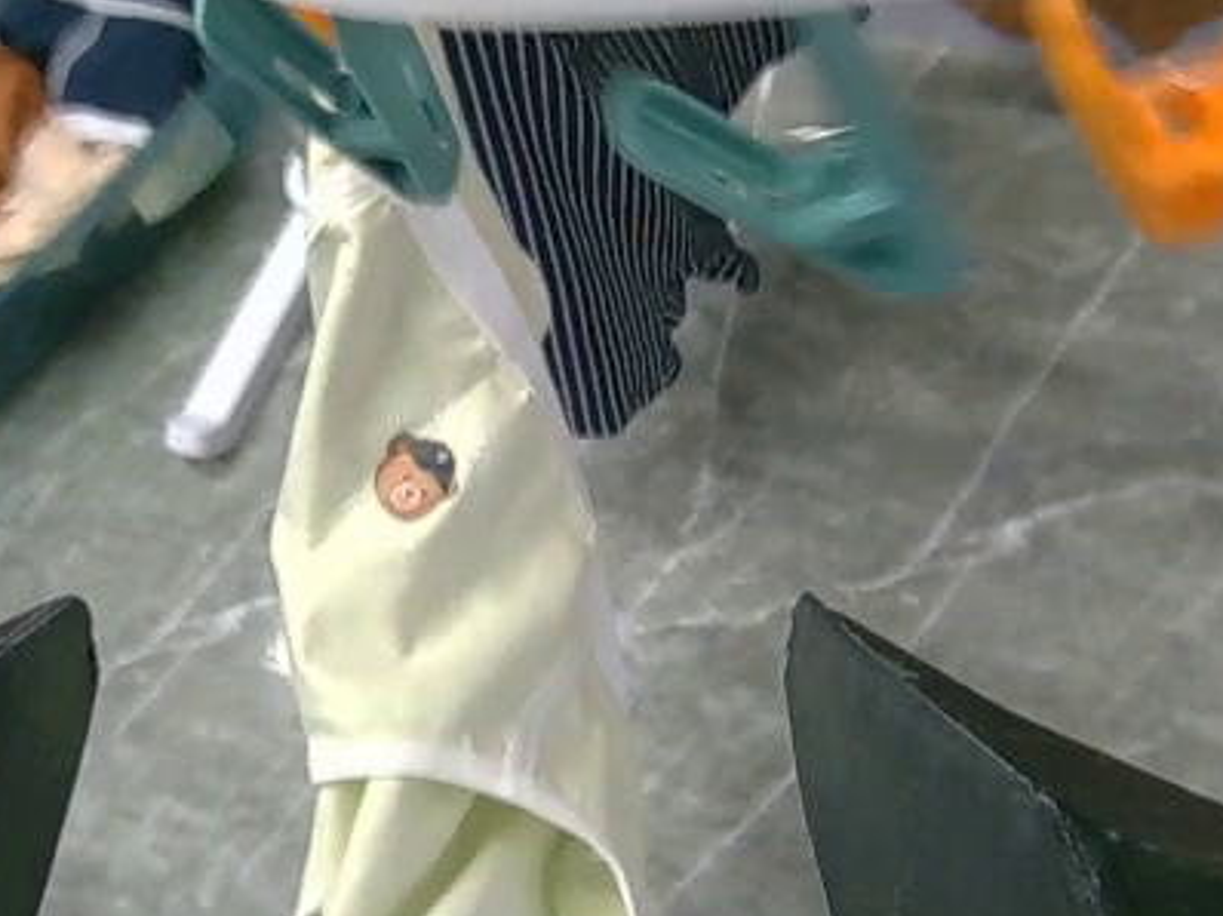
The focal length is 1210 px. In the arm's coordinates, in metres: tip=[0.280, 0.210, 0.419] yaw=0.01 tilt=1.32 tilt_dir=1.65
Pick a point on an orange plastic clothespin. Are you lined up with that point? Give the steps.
Orange plastic clothespin: at (1193, 136)
Spot straight below the gripper: (642, 846)
Gap right in the image ≈ 0.101 m
Gap up in the image ≈ 0.061 m
Image right, in the arm's axes = (cos(yaw), sin(yaw)) = (cos(0.01), sin(0.01)) = (1.000, 0.010)
Image up, in the arm's axes = (-sin(yaw), cos(yaw)) = (-0.010, 1.000)
Move = gap right × image right + gap up × image up = 0.101 × (1.000, 0.010) + 0.061 × (-0.010, 1.000) = (0.100, 0.062) m
New position = tip + move = (0.280, 0.210) + (0.100, 0.062) = (0.380, 0.272) m
Length of the move = √(0.100² + 0.062²) = 0.118 m
Lined up (within 0.02 m)? 0.118 ≥ 0.02, so no
